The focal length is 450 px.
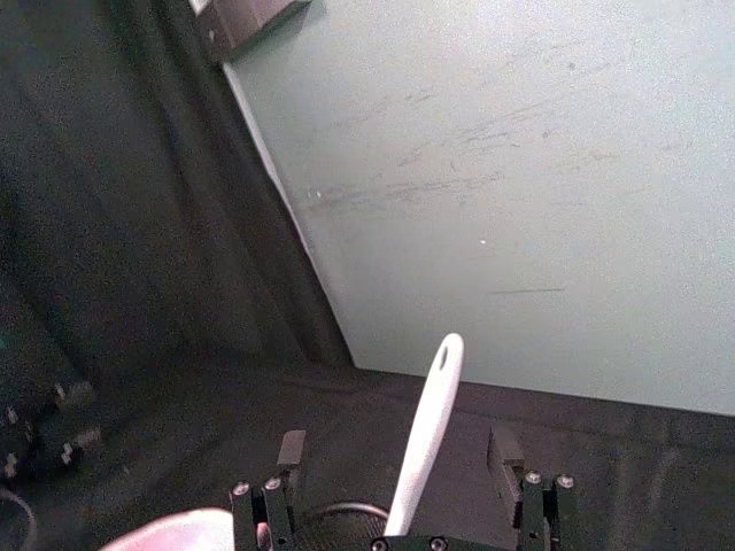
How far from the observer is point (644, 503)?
0.28 m

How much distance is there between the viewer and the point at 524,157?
0.61 meters

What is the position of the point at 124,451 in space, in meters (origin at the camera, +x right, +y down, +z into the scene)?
(-0.309, 0.224, 0.572)

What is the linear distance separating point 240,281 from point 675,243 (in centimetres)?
75.5

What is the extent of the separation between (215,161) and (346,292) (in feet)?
1.22

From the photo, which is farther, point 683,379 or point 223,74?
point 223,74

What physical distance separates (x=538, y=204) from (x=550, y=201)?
19 millimetres

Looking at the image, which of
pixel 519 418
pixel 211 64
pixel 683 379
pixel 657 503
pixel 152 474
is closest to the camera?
pixel 657 503

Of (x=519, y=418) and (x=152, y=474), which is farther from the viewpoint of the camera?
(x=152, y=474)

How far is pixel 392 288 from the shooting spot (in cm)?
87.9

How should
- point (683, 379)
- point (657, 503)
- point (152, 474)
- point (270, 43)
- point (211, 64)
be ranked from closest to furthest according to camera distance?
point (657, 503), point (152, 474), point (683, 379), point (270, 43), point (211, 64)

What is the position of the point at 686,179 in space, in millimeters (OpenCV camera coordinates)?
(365, -111, 512)

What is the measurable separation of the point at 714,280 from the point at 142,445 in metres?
0.73

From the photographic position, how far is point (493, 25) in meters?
0.56

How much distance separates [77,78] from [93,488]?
2.149ft

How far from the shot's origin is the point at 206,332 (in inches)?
36.82

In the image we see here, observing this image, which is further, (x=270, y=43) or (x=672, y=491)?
(x=270, y=43)

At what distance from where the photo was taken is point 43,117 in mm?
742

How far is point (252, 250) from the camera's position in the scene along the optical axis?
3.079ft

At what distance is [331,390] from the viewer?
52.3cm

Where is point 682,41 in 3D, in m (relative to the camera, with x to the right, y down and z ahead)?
(0.324, -0.241, 0.460)

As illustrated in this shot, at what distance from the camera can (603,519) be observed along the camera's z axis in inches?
11.03

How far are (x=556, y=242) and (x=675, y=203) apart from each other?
151mm
